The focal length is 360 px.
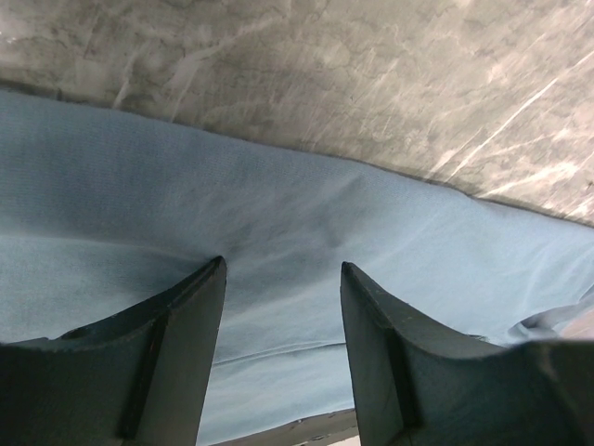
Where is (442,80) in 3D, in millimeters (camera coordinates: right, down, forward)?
(52, -52, 128)

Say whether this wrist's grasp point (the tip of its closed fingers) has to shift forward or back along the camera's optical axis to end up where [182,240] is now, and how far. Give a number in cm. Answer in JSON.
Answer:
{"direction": "back", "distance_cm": 1.9}

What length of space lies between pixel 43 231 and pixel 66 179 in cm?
2.1

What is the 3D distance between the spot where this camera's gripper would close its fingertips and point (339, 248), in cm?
3.4

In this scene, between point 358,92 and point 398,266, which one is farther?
point 398,266

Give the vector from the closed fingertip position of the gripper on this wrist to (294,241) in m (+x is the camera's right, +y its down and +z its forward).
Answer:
(0.005, -0.011, 0.007)

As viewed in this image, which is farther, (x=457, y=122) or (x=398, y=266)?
(x=398, y=266)

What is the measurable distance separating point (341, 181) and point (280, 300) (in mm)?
73

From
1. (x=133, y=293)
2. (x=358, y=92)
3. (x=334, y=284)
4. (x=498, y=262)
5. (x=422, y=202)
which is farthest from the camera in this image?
(x=498, y=262)

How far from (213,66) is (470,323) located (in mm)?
289

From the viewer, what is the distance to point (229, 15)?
8.9cm

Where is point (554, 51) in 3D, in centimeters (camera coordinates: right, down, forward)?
(10.0, -6.7, 13.9)

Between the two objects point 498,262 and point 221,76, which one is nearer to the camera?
point 221,76

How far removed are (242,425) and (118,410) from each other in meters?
0.246

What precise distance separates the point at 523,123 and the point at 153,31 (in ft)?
0.519

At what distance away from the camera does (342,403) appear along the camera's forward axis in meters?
0.356

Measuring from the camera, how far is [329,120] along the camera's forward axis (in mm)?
122

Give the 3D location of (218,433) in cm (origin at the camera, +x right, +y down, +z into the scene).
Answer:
(-5.8, 15.6, 27.1)

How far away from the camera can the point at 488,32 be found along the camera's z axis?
12.2 cm

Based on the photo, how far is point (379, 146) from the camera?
0.139m

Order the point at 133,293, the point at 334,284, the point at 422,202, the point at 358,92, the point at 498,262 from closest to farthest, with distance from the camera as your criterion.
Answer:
the point at 358,92 < the point at 133,293 < the point at 422,202 < the point at 334,284 < the point at 498,262

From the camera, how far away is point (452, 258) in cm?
21.9

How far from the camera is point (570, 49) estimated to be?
0.465 ft

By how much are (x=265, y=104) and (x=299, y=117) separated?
0.042 feet

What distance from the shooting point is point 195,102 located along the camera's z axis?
10.1 cm

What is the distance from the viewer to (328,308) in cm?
20.8

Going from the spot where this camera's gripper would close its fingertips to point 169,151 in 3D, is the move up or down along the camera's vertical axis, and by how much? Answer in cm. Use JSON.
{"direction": "up", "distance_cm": 3.9}
